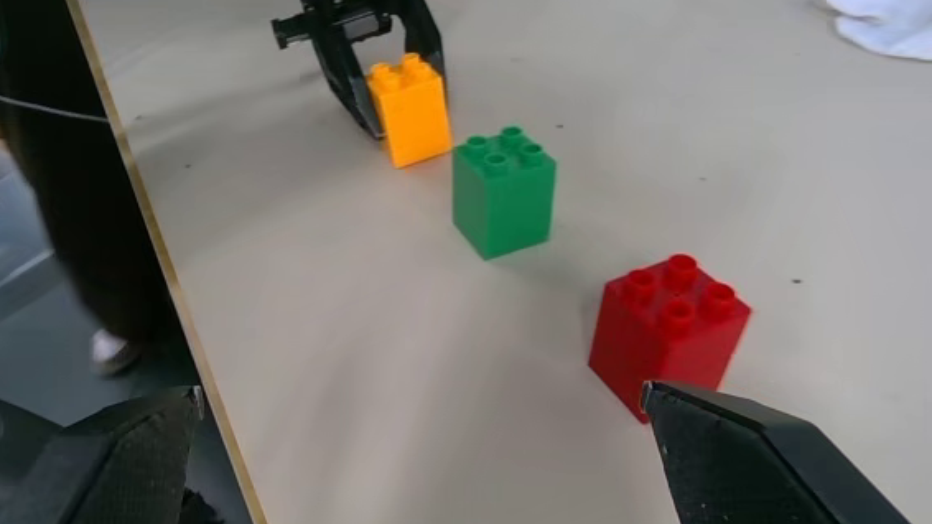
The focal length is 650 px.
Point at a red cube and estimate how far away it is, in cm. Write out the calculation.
Pixel: (671, 322)
Endpoints: (608, 386), (719, 283)
Apparent span = √((719 − 608)² + (386 − 283)²) = 151 px
Physical span ≈ 4.7 cm
Depth = focal length × physical span ÷ apparent span = 650 × 4.7 ÷ 151 = 20.2 cm
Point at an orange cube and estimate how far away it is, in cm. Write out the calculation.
Pixel: (407, 91)
Endpoints: (400, 65), (428, 158)
Apparent span = √((428 − 400)² + (158 − 65)²) = 97 px
Physical span ≈ 4.6 cm
Depth = focal length × physical span ÷ apparent span = 650 × 4.6 ÷ 97 = 30.8 cm
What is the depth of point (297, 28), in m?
0.34
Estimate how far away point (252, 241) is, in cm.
29.5
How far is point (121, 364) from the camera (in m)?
1.22
